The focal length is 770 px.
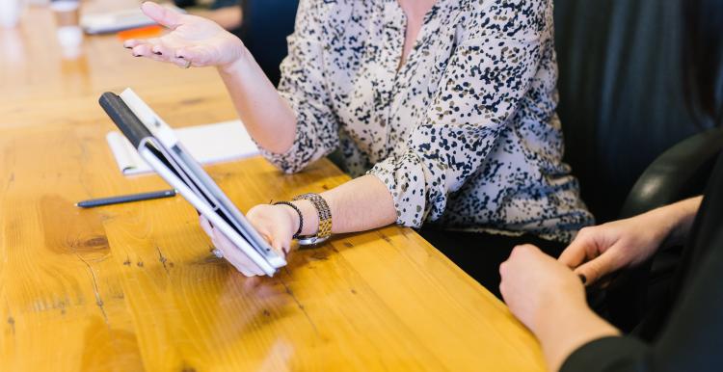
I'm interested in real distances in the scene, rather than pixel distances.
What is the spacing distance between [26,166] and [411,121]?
0.73 meters

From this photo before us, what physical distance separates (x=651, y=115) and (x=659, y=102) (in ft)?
0.10

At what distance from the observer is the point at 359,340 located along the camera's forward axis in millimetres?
882

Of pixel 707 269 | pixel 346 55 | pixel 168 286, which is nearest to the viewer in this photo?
pixel 707 269

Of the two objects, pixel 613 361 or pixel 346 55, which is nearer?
pixel 613 361

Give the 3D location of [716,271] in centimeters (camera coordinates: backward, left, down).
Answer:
(-68, -32, 8)

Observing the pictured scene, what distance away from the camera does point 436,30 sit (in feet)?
4.67

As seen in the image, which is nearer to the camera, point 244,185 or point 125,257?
point 125,257

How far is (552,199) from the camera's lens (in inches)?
59.9

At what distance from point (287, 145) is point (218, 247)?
386 mm

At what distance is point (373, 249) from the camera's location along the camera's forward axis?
43.8 inches

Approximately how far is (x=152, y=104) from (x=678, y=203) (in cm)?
117

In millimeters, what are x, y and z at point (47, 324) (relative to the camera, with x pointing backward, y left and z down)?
(-924, 379, 167)

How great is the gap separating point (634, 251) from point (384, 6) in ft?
2.36

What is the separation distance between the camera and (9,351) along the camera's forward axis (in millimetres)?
872

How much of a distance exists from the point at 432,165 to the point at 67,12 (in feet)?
5.32

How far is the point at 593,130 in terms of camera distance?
162 centimetres

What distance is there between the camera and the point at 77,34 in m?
2.35

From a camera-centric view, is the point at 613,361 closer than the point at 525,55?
Yes

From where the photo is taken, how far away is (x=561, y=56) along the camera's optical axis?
5.47 ft

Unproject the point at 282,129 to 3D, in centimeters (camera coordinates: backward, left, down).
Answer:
(-143, 15, -11)

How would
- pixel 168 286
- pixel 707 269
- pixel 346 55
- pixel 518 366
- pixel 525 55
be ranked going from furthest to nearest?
pixel 346 55 > pixel 525 55 > pixel 168 286 > pixel 518 366 > pixel 707 269

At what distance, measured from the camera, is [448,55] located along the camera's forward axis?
4.54ft
